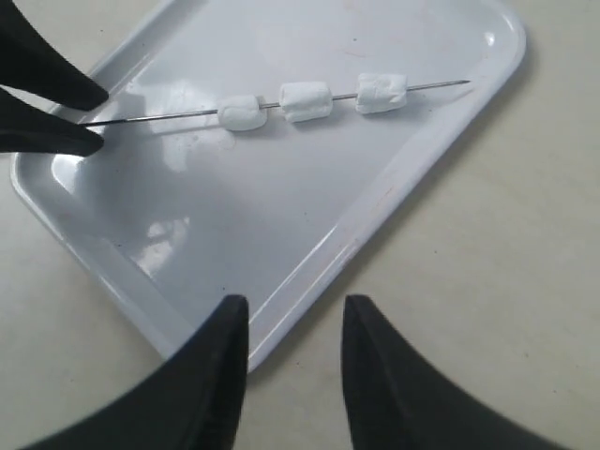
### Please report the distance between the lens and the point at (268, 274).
It's about 9.4 inches away.

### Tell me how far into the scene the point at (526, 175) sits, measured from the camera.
It's 9.4 inches away.

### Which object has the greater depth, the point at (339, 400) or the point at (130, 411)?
The point at (339, 400), by depth.

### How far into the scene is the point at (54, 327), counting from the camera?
About 9.8 inches.

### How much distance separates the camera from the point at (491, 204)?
Somewhere near 9.3 inches.

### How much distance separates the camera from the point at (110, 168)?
Maybe 10.7 inches.

